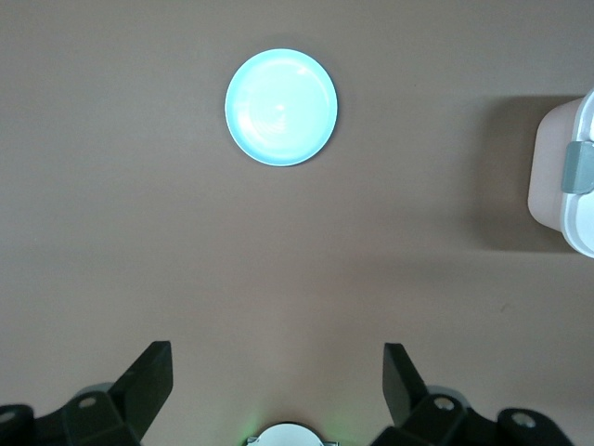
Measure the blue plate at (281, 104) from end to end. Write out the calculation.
Real span ≈ 18.5 cm
Edge pixels: (281, 49), (281, 165)
Apparent span = 165 − 49 = 116 px
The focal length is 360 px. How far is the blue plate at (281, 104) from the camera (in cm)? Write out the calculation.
Depth = focal length × real span ÷ apparent span = 360 × 18.5 ÷ 116 = 57.4 cm
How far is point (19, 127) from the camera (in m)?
0.641
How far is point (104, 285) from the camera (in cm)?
68.8
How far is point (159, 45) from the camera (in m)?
0.600
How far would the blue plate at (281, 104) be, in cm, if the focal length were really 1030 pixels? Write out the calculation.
Depth = focal length × real span ÷ apparent span = 1030 × 18.5 ÷ 116 = 164.3 cm
